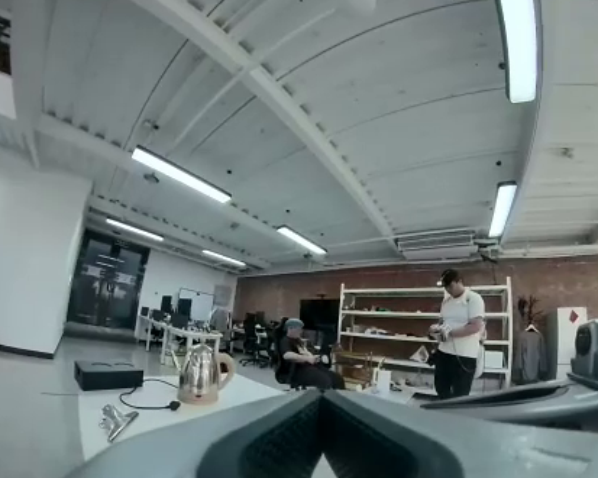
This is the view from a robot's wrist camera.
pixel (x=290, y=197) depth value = 3.28 meters
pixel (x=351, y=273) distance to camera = 4.84 meters
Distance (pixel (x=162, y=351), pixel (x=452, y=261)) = 5.69 meters
